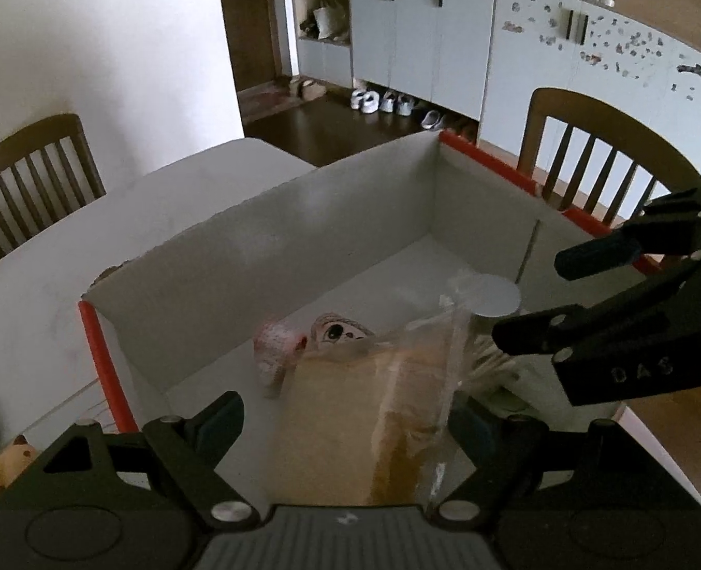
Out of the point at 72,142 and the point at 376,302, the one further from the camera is the point at 72,142.
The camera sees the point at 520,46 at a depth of 140 centimetres.
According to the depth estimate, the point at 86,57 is 74 centimetres from the camera.
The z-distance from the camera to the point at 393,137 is 211 centimetres.
